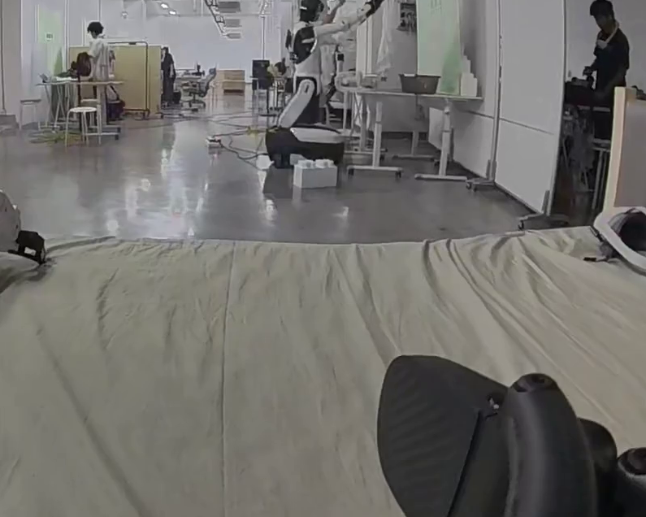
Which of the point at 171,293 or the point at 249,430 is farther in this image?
the point at 171,293

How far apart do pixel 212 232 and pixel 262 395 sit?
2.118m

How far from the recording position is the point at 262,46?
640.3 centimetres

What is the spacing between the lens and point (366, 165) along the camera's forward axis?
4.113 m

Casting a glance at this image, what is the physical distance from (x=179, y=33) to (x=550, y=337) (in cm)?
692.9

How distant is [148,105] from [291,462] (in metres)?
6.655

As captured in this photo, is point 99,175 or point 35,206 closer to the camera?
point 35,206

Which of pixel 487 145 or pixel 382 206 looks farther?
pixel 487 145

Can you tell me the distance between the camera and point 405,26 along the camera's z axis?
211.27 inches

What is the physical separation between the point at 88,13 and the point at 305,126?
15.493 ft

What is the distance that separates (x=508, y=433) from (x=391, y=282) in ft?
2.651

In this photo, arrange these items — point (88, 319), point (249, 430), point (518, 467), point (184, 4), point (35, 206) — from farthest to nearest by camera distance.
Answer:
point (184, 4), point (35, 206), point (88, 319), point (249, 430), point (518, 467)

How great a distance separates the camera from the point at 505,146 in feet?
10.934

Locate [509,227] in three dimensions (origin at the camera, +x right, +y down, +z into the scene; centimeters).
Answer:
(118.4, -14.4, 283.0)

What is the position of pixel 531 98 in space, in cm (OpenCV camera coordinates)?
(146.4, -96.6, 287.8)

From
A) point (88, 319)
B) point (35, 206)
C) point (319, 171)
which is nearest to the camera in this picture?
point (88, 319)

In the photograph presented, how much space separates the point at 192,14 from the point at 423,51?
388.0cm

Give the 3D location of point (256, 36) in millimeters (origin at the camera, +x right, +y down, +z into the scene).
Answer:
(-894, -3331, 6363)

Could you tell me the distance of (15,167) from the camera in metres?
3.604

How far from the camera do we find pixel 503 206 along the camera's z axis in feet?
10.723

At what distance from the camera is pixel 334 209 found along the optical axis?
306.7cm

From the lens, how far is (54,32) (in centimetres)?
560.8

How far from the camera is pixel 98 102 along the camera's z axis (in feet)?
15.501
